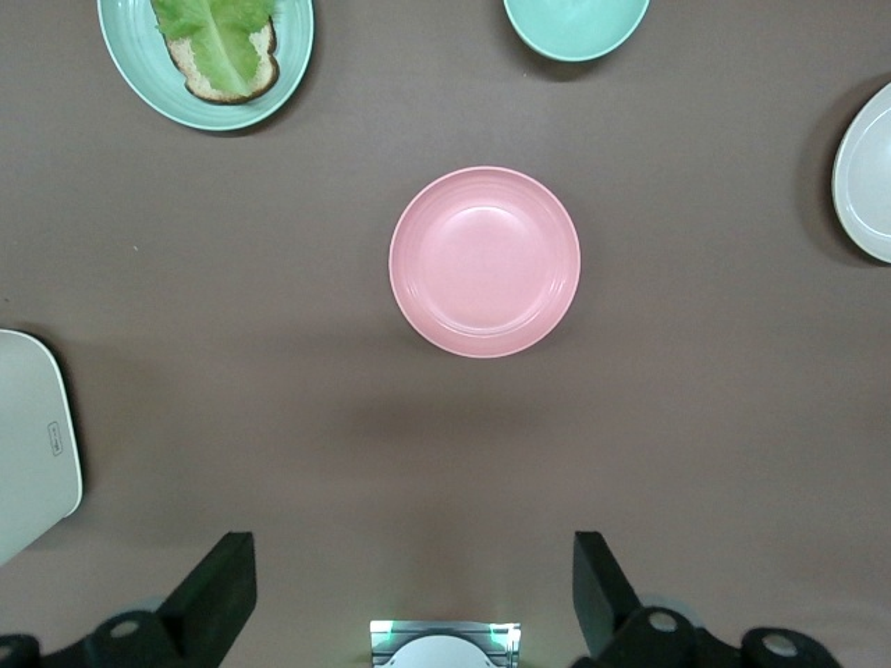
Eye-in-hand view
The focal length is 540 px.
the pink plate at (485, 262) above/below tool axis (wrist cam) (mm; positive means down): -109
TCP to the pink plate at (485, 262) along tool axis (mm): 426
the pink plate at (485, 262) L/R: right
